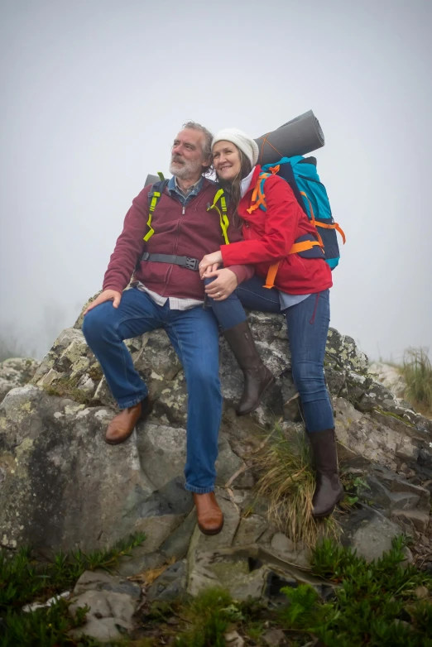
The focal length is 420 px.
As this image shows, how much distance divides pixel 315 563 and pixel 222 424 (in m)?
1.66

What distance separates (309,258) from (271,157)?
1680mm

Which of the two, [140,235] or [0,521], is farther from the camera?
[140,235]

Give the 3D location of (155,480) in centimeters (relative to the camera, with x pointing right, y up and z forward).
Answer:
(-63, -163, 438)

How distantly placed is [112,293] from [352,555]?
134 inches

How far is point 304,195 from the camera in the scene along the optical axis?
4.91 metres

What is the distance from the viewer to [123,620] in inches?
126

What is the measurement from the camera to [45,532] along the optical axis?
4031 mm

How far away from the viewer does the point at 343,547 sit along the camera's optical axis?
3906 mm

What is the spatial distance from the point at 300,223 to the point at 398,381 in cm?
670

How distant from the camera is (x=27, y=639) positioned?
2799 millimetres

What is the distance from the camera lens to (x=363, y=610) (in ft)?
10.1

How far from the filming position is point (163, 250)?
490 cm

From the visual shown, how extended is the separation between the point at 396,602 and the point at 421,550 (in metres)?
1.21

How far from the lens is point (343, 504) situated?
438cm

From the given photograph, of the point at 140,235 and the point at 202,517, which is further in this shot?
the point at 140,235

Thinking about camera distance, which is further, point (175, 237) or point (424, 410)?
point (424, 410)

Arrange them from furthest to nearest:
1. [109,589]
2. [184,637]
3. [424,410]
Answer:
[424,410], [109,589], [184,637]

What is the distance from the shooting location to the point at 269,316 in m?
5.36

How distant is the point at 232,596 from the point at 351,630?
94cm

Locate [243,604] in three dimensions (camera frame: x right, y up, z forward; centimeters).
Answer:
(22, -220, 330)

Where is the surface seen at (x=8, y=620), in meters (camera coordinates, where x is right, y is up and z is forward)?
(-1.46, -2.09, 2.97)

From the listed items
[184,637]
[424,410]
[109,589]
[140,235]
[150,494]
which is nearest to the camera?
[184,637]
